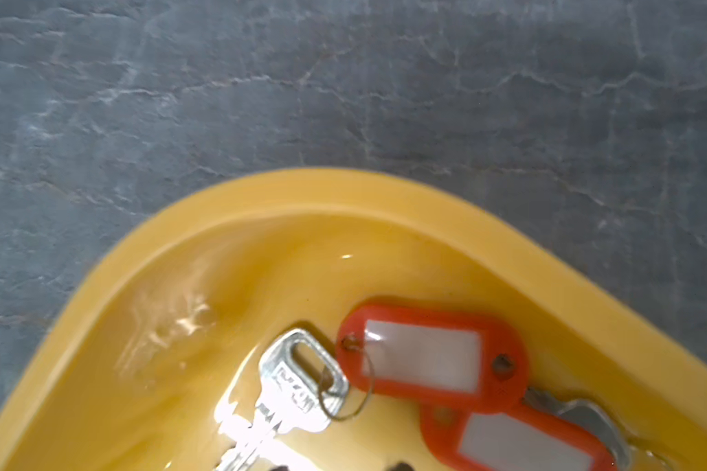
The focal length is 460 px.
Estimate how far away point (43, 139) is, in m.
0.150
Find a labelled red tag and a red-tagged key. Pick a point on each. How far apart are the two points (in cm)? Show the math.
Labelled red tag: at (534, 457), depth: about 11.3 cm
Red-tagged key: at (446, 360), depth: about 11.5 cm
Gap in the image plane: about 3.0 cm
Depth gap = 11.5 - 11.3 = 0.2 cm
Distance = sqrt(gap in the image plane^2 + depth gap^2) = sqrt(3.0^2 + 0.2^2) = 3.0 cm
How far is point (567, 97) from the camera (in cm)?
11.8
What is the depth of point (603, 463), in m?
0.110
